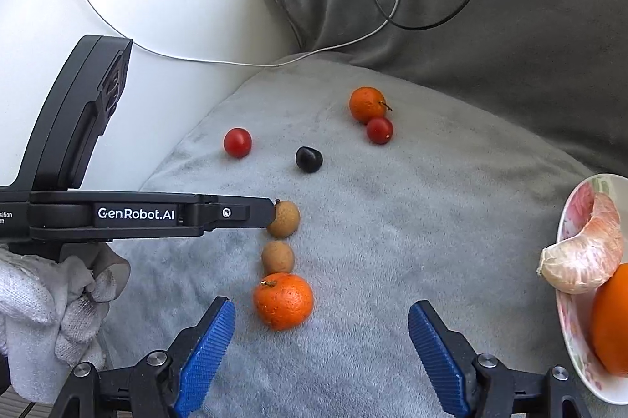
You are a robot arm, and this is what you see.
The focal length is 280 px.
[request] Is the gripper opening of 6 centimetres wide enough to fit around the orange at (283, 296)?
A: No
B: Yes
[reply] B
[request] Considering the location of the orange at (283, 296), what displacement along the camera's left/right, up/down and forward/back would the dark cherry at (308, 158) need to reach it?
A: left by 1.3 centimetres; up by 10.3 centimetres; back by 6.9 centimetres
B: left by 1.3 centimetres; down by 10.3 centimetres; back by 6.9 centimetres
[reply] B
